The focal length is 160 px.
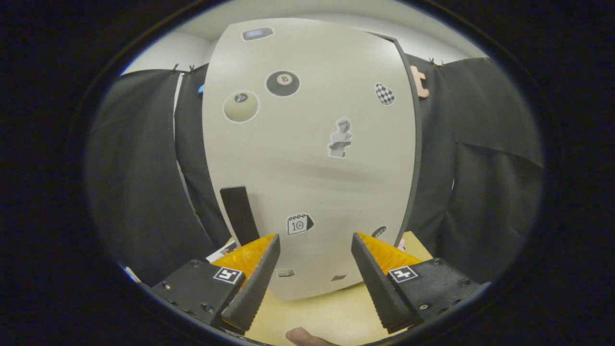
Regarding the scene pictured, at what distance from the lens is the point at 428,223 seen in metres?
0.852

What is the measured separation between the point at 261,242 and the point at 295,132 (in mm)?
128

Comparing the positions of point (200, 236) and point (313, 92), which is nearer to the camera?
point (313, 92)

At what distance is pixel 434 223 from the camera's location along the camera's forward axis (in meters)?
0.840

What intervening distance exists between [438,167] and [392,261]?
1.041 metres

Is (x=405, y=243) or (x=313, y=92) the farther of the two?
(x=405, y=243)

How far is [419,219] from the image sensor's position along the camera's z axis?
2.791 ft

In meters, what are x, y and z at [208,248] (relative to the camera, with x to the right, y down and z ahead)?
(-0.759, 0.622, 0.814)

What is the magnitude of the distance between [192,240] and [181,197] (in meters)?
0.339

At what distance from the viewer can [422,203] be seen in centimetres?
82.2

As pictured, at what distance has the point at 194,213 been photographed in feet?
2.577

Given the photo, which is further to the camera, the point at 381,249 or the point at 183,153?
the point at 183,153

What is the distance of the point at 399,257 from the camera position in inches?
3.34

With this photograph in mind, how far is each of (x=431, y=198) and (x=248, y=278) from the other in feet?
3.748

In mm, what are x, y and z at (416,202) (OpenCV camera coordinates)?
(676, 205, 821)

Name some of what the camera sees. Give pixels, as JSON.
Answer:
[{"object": "white wall", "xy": [187, 48]}, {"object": "pale wooden counter", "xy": [326, 315]}, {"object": "small printed card", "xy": [225, 250]}]

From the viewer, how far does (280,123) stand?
0.479 ft

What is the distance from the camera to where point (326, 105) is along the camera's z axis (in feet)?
0.504
